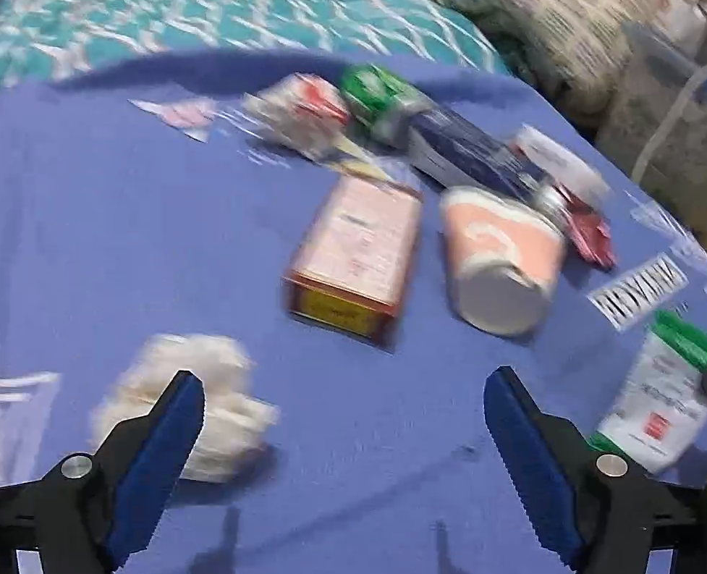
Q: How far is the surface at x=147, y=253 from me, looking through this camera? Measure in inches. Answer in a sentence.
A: From where the picture was taken, the surface at x=147, y=253 is about 9.3 inches away.
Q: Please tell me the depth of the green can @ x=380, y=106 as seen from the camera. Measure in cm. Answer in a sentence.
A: The green can @ x=380, y=106 lies at roughly 35.6 centimeters from the camera.
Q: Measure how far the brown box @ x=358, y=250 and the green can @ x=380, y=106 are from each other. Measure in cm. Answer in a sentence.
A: A string stretched from the brown box @ x=358, y=250 to the green can @ x=380, y=106 would measure 17.8 centimeters.
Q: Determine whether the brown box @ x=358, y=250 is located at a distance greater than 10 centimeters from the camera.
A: Yes
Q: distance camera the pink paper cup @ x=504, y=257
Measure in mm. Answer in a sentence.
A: Along the camera's viewing axis, the pink paper cup @ x=504, y=257 is 229 millimeters out.
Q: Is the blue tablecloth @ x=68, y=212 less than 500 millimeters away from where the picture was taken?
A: Yes
